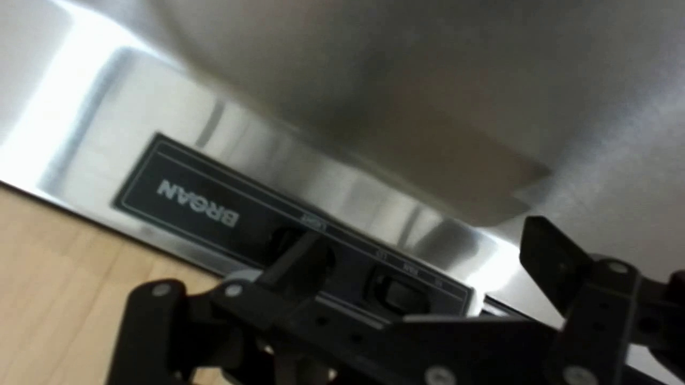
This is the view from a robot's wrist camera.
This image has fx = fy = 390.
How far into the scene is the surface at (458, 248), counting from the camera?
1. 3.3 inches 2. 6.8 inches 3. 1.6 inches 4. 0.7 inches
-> 2
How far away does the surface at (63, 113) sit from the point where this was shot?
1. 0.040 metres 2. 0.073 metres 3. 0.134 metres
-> 3
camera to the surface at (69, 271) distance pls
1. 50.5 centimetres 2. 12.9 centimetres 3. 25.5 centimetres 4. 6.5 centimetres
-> 2
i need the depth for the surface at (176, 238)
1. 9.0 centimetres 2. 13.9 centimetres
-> 2
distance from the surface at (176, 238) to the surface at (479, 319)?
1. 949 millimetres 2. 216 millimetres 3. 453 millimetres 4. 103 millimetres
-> 4
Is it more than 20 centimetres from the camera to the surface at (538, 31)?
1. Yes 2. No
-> 2
